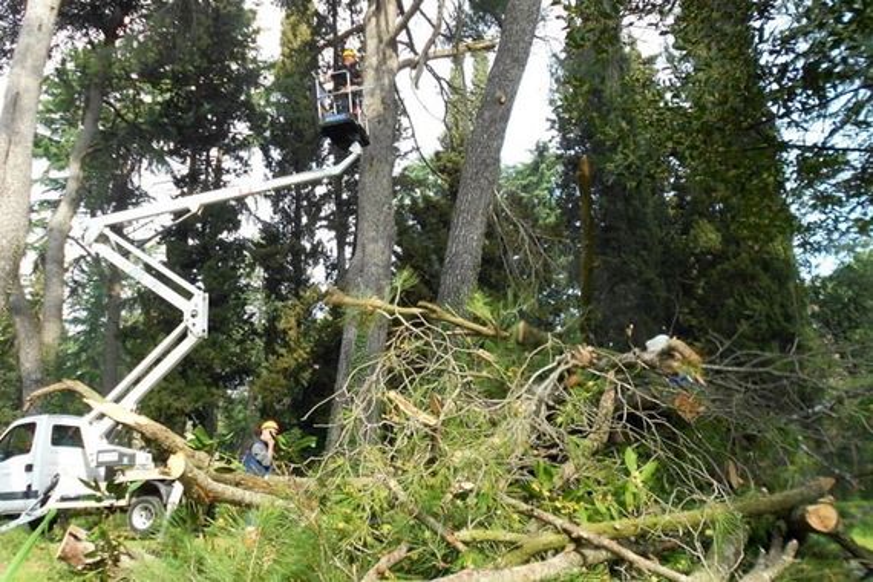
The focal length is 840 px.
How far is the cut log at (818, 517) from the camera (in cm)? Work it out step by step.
Opposite edges: (790, 517), (840, 517)
True size ≈ 21.6 cm
Size in pixels = 840 - 790 = 50 px
Depth = focal length × true size / size in pixels = 840 × 21.6 / 50 = 362.9 cm
